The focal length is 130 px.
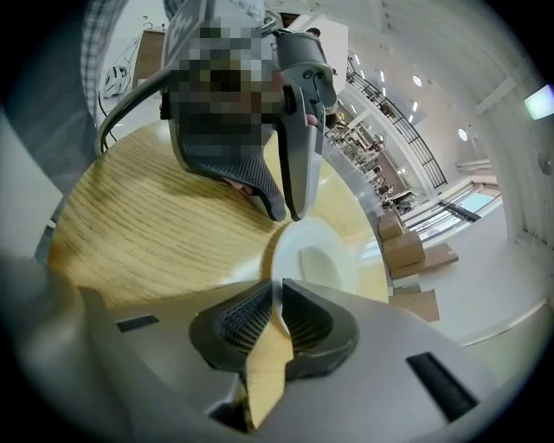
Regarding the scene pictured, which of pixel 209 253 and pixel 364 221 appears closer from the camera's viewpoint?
pixel 209 253

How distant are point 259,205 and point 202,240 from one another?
7.1 cm

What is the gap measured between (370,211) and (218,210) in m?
3.134

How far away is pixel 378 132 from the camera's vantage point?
443.3 cm

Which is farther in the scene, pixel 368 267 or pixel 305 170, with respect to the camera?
pixel 368 267

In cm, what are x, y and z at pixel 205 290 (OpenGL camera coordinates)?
(-5.0, -5.0, -7.8)

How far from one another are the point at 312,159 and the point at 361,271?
23.0 cm

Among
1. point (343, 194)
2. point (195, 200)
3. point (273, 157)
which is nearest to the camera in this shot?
point (195, 200)

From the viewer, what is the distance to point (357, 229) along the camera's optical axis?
280 mm

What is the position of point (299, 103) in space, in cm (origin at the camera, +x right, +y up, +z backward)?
(1.9, 10.1, -9.3)

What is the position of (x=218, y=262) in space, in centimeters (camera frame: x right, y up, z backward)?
(-4.4, -3.4, -9.2)

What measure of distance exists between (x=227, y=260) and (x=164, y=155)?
11.6cm

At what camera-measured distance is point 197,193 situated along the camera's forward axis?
0.104m

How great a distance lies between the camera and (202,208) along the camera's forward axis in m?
0.102

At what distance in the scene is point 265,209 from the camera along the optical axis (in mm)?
144

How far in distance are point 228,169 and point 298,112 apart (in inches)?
3.17

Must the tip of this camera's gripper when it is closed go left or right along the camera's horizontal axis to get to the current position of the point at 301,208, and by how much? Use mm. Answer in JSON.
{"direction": "right", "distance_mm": 30}

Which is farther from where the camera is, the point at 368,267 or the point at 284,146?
the point at 368,267

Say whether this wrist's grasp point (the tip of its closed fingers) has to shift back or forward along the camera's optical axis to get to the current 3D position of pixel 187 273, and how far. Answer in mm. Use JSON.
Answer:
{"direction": "back", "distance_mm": 31}

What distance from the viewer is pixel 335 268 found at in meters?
0.149

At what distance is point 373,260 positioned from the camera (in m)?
0.279

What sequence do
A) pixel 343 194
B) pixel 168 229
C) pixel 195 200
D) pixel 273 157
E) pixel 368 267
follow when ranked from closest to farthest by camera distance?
pixel 168 229, pixel 195 200, pixel 273 157, pixel 368 267, pixel 343 194

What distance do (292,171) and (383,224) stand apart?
3.126 meters

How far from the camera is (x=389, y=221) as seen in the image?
2214 millimetres

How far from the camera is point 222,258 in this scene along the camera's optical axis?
0.313 ft

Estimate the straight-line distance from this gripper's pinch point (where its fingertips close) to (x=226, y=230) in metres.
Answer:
0.056

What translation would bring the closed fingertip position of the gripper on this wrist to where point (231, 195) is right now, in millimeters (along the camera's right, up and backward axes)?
(-39, 76, -21)
